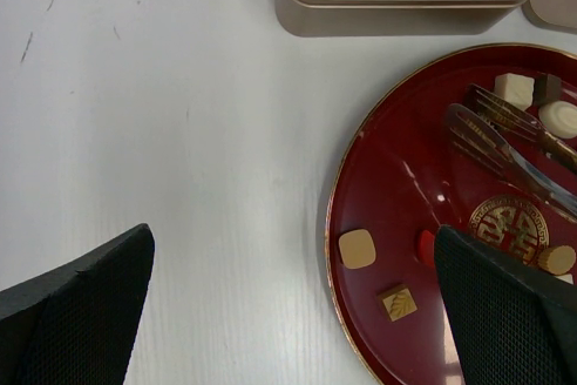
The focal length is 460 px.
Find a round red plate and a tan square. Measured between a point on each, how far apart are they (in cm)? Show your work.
Round red plate: pixel (405, 184), depth: about 35.6 cm
Tan square: pixel (355, 243), depth: about 33.9 cm
Offset in the image plane: about 5.9 cm
Depth offset = 35.6 - 33.9 = 1.7 cm
Distance = sqrt(offset in the image plane^2 + depth offset^2) = sqrt(5.9^2 + 1.7^2) = 6.1 cm
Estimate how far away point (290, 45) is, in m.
0.357
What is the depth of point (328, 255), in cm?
32.6
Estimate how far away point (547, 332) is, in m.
0.084
